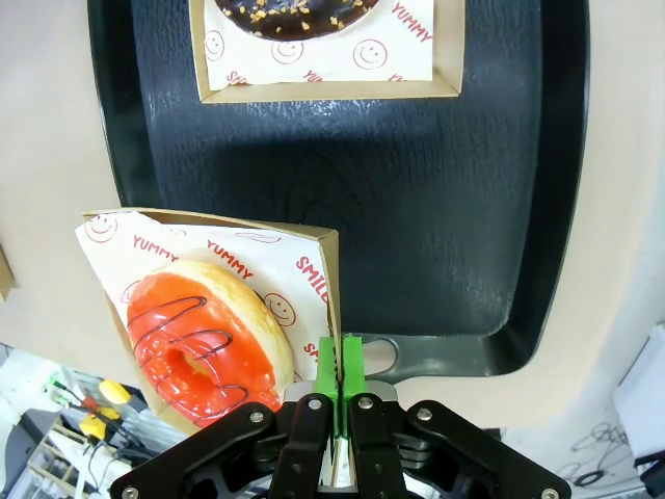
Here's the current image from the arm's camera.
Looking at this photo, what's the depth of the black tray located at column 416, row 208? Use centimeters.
22.4cm.
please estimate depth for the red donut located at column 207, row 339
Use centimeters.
13.9cm.
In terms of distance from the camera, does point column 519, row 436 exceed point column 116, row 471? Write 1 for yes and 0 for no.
1
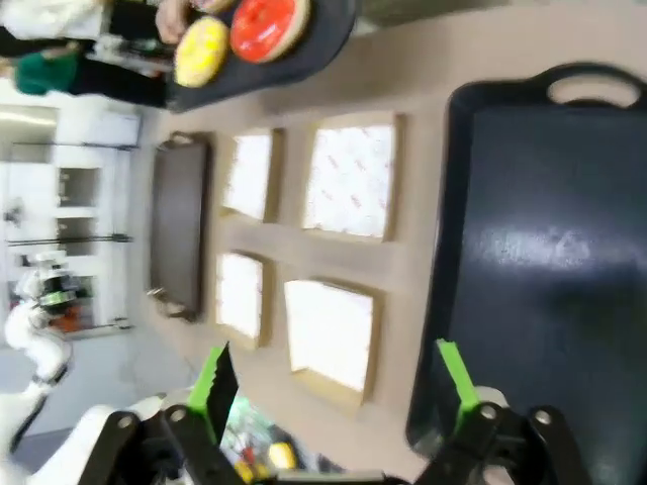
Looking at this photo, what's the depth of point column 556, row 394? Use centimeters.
27.6cm.
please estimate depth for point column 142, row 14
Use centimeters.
159.5cm.
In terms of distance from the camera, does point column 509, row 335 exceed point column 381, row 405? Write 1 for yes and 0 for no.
0
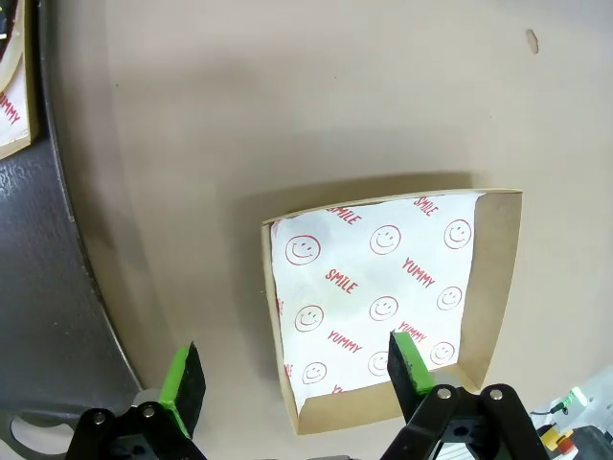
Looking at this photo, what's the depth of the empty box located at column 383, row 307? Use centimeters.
19.6cm.
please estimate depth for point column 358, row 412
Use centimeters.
20.9cm.
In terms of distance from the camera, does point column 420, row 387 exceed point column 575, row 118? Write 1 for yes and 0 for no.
0
